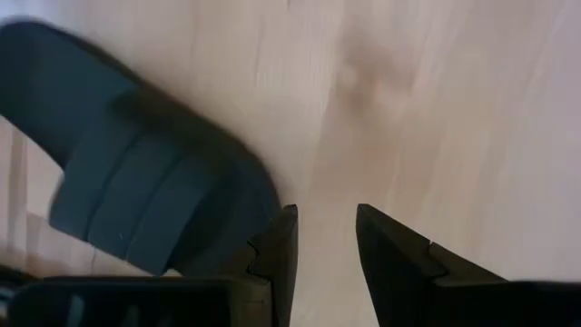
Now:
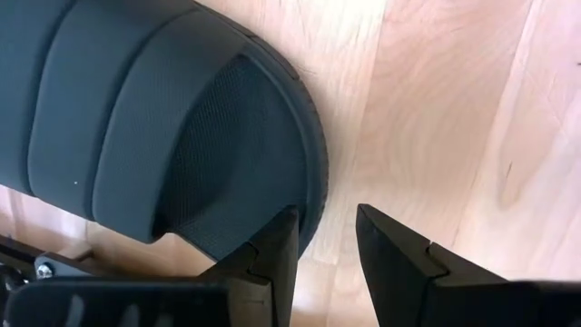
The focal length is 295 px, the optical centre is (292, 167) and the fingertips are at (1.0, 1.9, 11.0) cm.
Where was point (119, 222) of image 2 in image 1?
[143, 261]
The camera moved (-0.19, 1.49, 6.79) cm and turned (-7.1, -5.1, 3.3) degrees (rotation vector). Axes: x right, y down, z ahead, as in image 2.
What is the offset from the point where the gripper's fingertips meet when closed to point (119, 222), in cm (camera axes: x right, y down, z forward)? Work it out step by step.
Match in image 1: (143, 261)
Lens distortion: small
Without the rotation = (143, 261) rotated by (7.1, 5.1, -3.3) degrees = (183, 226)
Shift in x = 183 - 119 = 64 px
Pixels from centre = 183 - 292 = -109 px
Depth = (focal length * move right - pixels from centre * move ahead) / shift = (295 * (-0.19) - (-109) * 6.79) / 64 = (-56.05 - (-740.11)) / 64 = 684.06 / 64 = 10.7 cm
Right of the camera = (x - centre x) * depth / focal length = (119 - 292) * 10.7 / 295 = -6.3 cm
Down from the camera = (y - centre y) * depth / focal length = (222 - 167) * 10.7 / 295 = 2.0 cm
From the fingertips = (right, down, depth) - fingertips = (-6.3, 2.0, 10.7) - (1.0, 1.9, 11.0) = (-7.3, 0.1, -0.3) cm
Would the fingertips close on that exact spot? no
